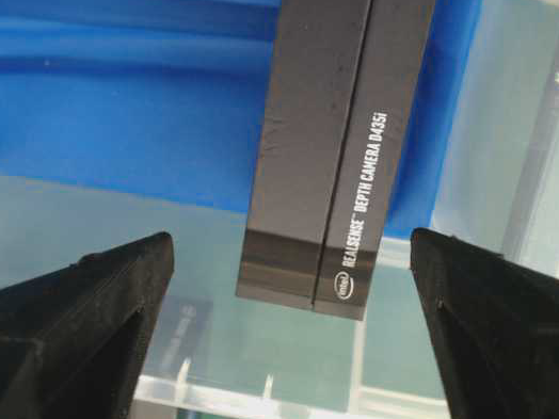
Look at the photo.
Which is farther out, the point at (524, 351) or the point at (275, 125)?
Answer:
point at (275, 125)
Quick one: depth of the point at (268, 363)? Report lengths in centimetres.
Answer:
26.5
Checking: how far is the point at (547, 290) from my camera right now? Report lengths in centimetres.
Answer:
10.7
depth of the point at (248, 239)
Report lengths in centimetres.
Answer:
26.8
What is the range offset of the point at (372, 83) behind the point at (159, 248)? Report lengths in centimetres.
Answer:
10.1
